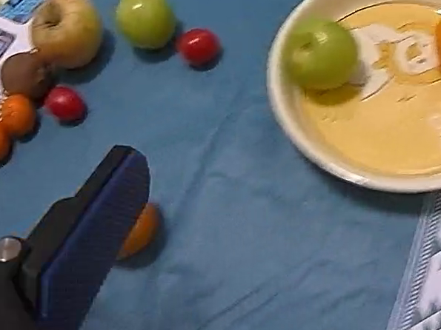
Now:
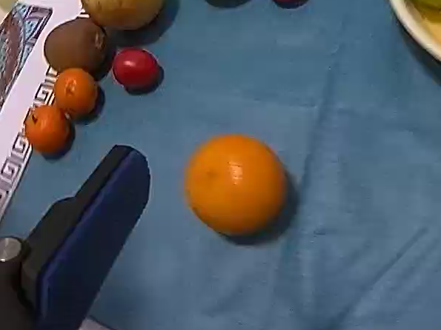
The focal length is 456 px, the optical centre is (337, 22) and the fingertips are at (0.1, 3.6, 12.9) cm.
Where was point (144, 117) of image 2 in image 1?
[68, 145]
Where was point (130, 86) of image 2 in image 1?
[59, 118]
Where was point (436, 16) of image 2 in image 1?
[318, 98]
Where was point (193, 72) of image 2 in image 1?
[111, 115]
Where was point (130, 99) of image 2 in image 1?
[59, 128]
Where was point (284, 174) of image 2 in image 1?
[159, 215]
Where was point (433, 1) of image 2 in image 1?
[314, 85]
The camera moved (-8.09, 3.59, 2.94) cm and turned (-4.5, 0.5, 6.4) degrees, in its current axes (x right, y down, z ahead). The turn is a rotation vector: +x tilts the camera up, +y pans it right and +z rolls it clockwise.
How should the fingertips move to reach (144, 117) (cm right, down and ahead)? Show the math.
In image 1: (68, 145)
Lens distortion: too large to triangulate
Depth ≈ 30.4 cm
Right of the camera ≈ -13.9 cm
Down from the camera ≈ 6.9 cm
Offset = (right, down, depth) − fingertips = (-13.9, 6.9, 30.4) − (0.1, 3.6, 12.9) = (-14.0, 3.3, 17.5) cm
Between the fingers? no
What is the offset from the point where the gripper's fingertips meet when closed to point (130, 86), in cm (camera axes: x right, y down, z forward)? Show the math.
In image 1: (59, 118)
Lens distortion: too large to triangulate
Depth ≈ 31.0 cm
Right of the camera ≈ -15.3 cm
Down from the camera ≈ 4.8 cm
Offset = (right, down, depth) − fingertips = (-15.3, 4.8, 31.0) − (0.1, 3.6, 12.9) = (-15.4, 1.2, 18.1) cm
Between the fingers? no
